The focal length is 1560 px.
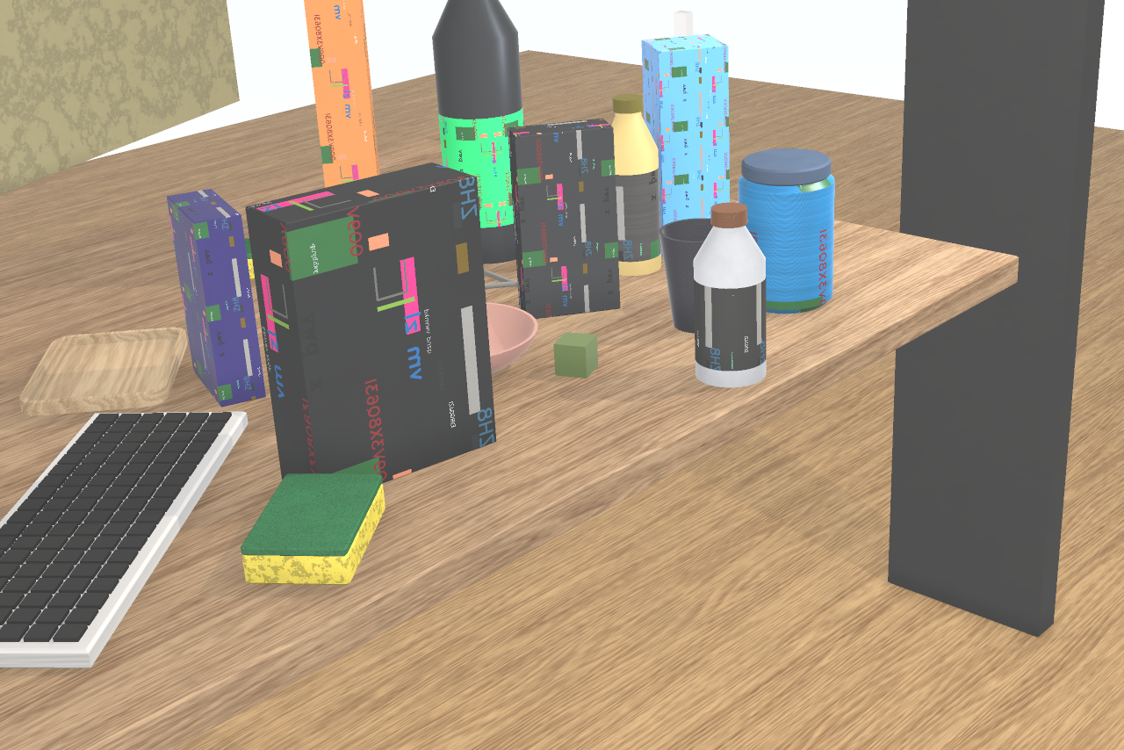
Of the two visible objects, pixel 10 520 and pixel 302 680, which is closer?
pixel 10 520

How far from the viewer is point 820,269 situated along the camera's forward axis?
1.445 metres

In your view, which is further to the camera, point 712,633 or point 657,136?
point 712,633

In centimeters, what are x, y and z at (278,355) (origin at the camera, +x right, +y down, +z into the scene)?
(-20.5, -1.4, 112.7)

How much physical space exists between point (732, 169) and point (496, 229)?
3.902 metres

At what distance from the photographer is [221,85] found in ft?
22.129

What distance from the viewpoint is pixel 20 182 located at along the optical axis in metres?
5.702

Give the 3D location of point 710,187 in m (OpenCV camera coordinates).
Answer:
(0.154, -0.193, 1.605)

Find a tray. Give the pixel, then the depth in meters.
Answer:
(105, 371), 1.403 meters

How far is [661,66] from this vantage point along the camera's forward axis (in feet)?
5.074

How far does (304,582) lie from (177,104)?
227.33 inches

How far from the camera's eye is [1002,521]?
2596 mm

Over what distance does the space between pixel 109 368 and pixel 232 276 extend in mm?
199

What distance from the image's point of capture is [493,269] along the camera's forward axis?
1.623m

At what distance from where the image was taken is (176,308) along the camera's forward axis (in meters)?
1.560

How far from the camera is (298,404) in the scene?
112.4cm

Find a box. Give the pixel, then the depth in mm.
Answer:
(217, 296), 1288 mm

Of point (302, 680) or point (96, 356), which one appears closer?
point (96, 356)

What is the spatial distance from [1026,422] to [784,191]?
124.8 centimetres
